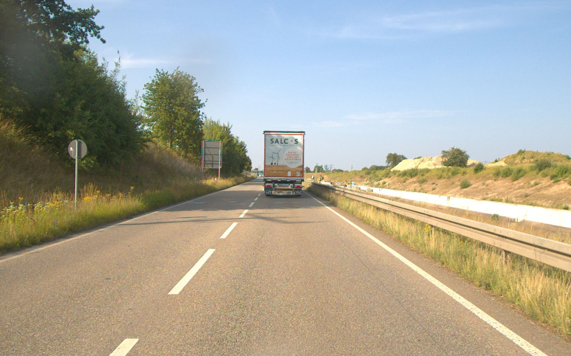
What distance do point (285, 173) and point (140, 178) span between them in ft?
30.9

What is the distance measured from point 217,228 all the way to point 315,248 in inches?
191

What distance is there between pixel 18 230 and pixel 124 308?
7.25 metres

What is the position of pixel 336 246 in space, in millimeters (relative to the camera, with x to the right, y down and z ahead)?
(1080, 1393, 11375)

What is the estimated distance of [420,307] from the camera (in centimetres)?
619

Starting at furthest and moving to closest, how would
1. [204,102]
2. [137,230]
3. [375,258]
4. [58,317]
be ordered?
[204,102] > [137,230] > [375,258] > [58,317]

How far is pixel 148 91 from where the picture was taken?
69.0 m

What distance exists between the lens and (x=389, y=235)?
13507 mm

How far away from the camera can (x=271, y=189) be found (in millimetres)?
33153

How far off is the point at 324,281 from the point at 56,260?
16.8ft

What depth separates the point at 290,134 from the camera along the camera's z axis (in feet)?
108

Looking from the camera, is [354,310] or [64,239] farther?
[64,239]

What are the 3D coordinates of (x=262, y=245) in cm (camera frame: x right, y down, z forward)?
(-50, 139, 1148)

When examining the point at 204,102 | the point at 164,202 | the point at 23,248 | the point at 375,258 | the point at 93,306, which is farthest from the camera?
the point at 204,102

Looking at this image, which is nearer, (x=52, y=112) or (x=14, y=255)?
(x=14, y=255)

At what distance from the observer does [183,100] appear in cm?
6828

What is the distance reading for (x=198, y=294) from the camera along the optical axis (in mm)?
6872

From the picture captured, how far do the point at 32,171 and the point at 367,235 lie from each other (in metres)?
15.7

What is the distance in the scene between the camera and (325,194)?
110 feet

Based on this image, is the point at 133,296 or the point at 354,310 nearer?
the point at 354,310

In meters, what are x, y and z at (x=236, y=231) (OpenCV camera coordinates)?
(-1.29, 1.36, 14.23)

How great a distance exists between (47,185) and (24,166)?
1.61 metres

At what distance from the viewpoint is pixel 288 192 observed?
32.9m
